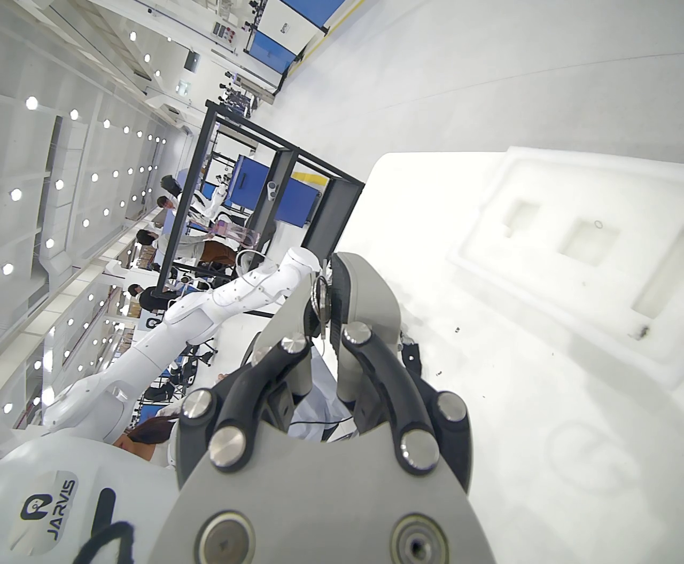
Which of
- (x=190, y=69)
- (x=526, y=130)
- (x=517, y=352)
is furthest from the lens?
(x=190, y=69)

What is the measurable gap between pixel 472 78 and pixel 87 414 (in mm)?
2020

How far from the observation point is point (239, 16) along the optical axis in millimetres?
4364

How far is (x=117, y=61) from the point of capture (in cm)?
450.2

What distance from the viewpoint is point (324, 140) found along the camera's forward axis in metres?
2.88

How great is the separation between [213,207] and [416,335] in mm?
2872

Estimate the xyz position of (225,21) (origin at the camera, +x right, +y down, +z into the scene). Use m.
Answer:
(-2.033, -4.664, 4.372)

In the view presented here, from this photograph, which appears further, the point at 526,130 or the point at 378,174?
the point at 526,130

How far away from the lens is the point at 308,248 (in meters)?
1.56

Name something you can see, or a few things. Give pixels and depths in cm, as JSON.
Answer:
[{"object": "table", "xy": [535, 407], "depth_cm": 31.1}, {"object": "foam tray", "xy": [481, 266], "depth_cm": 38.8}, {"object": "key", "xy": [320, 303], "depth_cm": 11.0}]

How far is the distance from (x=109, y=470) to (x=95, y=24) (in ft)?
20.91

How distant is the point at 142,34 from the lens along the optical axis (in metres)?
4.56

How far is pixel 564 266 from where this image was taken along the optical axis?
0.30m

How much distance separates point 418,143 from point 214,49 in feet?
17.33

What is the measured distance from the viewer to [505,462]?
319 mm

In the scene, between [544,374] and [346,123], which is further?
[346,123]

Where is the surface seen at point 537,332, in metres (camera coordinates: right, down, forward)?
(0.278, 0.084, 0.333)

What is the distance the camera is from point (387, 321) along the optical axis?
0.10 m
